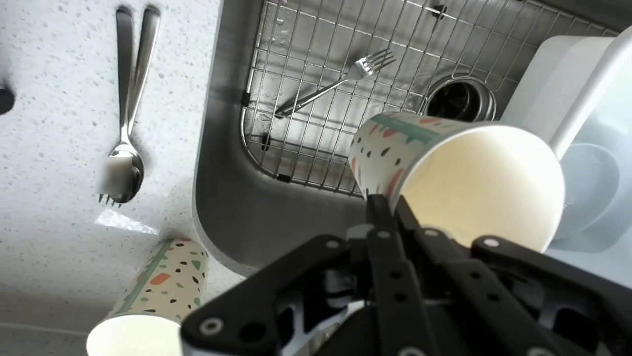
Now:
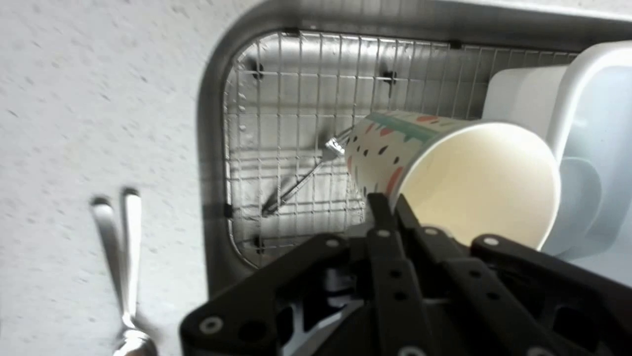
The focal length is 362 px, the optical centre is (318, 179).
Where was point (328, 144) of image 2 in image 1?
[357, 62]
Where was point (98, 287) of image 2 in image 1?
[106, 94]
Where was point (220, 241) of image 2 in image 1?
[230, 126]
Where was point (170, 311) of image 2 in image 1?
[163, 141]
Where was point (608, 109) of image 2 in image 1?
out of view
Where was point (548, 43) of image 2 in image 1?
[617, 22]
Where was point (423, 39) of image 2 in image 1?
out of view
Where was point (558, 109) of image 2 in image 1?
[595, 75]
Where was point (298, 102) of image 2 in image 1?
[340, 11]
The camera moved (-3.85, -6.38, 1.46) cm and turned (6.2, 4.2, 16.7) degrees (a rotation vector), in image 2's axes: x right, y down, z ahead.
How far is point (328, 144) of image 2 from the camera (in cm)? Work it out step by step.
Same point in image 1: (357, 62)
Lens distortion: small
Corrected for the turn = (357, 62) rotated by (-6.2, -4.2, -16.7) degrees = (301, 101)
Shift in y = 101 - 144 = -43 px
Pixels from centre = 101 - 179 = -78 px
Depth = (focal length * move down - pixels from centre * move ahead) / shift = (362 * (-6.38) - (-78) * 1.46) / (-43) = (-2309.56 - (-113.88)) / (-43) = -2195.68 / (-43) = 51.1 cm
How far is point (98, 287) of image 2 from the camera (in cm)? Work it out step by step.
Same point in image 1: (106, 94)
Lens distortion: small
Corrected for the turn = (106, 94) rotated by (-6.2, -4.2, -16.7) degrees = (61, 201)
Shift in y = 201 - 287 = -86 px
Pixels from centre = 201 - 179 = 22 px
Depth = (focal length * move down - pixels from centre * move ahead) / shift = (362 * (-6.38) - 22 * 1.46) / (-86) = (-2309.56 - 32.12) / (-86) = -2341.68 / (-86) = 27.2 cm
